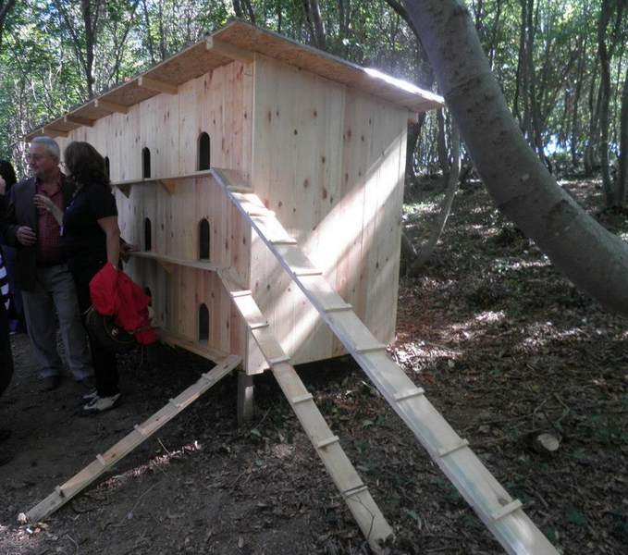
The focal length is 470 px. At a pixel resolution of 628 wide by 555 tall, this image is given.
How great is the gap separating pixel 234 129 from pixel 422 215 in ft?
29.3

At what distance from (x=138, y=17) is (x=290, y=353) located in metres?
13.6

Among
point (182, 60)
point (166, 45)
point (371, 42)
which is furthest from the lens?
point (166, 45)

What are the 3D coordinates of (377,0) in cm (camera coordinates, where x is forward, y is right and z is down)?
(1255, 171, -743)

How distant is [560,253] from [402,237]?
5.40 metres

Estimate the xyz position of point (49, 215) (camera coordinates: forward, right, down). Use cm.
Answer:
(415, -235, -55)

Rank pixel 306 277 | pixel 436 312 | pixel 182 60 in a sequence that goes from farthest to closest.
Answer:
pixel 436 312 > pixel 182 60 > pixel 306 277

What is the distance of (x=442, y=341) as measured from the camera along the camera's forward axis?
5227mm

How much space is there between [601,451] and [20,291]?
508cm

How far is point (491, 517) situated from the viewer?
166 centimetres

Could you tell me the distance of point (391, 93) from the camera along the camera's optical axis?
417 cm

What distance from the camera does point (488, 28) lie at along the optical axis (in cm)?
1356

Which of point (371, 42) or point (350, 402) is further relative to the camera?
point (371, 42)

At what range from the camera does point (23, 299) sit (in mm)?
4430

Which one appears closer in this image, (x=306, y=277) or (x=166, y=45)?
(x=306, y=277)

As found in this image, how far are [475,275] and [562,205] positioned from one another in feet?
18.5

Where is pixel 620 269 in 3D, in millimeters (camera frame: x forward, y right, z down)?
(1669, 1092, -28)

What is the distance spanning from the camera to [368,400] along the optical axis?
163 inches

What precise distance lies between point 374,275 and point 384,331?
60cm

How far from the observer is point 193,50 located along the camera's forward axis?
346 centimetres

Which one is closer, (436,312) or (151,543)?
(151,543)

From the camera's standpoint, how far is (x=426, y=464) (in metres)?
3.18

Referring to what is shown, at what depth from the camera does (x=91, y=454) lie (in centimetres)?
358
